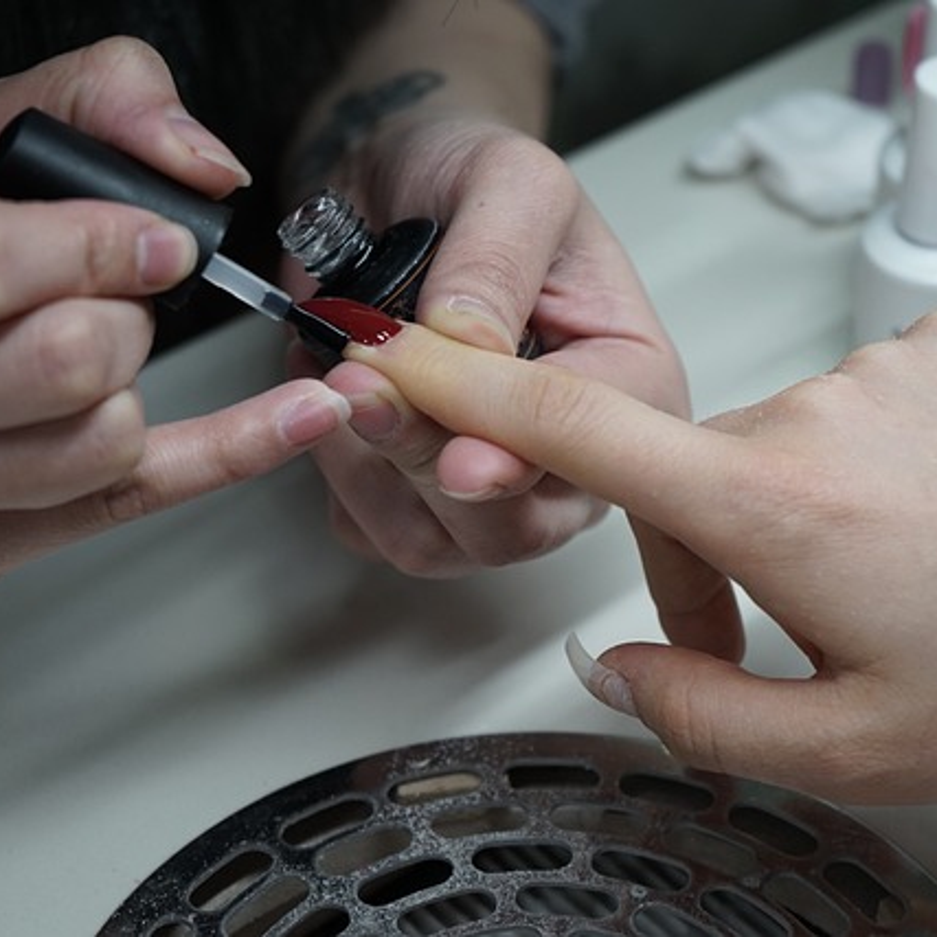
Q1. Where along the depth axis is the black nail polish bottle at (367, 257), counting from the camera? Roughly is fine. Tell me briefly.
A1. About 494 millimeters.

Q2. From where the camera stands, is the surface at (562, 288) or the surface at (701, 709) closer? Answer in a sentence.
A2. The surface at (701, 709) sits closer.

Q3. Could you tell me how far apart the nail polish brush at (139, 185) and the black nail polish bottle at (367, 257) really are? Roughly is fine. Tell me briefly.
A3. Straight line: 60 millimeters.

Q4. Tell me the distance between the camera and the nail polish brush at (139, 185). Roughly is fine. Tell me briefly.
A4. Depth: 447 millimeters.

